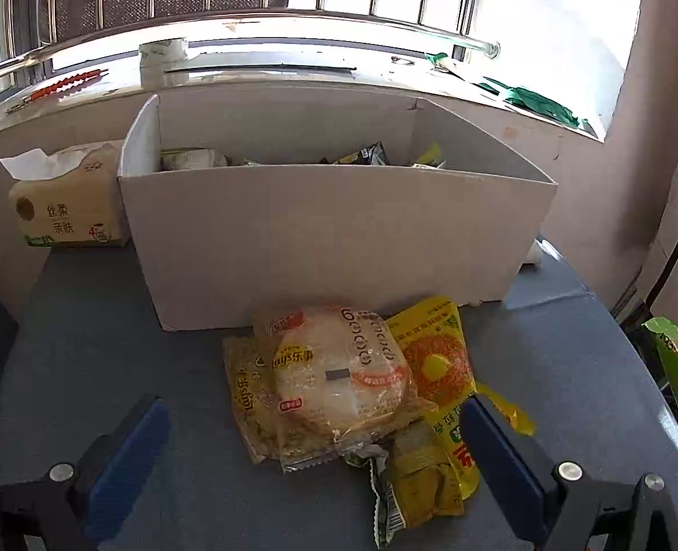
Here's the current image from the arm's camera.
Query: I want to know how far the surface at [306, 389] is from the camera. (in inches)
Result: 6.7 in
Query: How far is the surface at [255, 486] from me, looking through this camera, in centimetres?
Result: 15.7 cm
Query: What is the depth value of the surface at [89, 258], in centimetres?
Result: 26.8 cm
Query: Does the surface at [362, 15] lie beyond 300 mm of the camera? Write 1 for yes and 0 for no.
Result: 1
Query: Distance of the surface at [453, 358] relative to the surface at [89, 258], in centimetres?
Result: 31.7 cm
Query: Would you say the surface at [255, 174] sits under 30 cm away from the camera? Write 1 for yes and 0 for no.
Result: 1
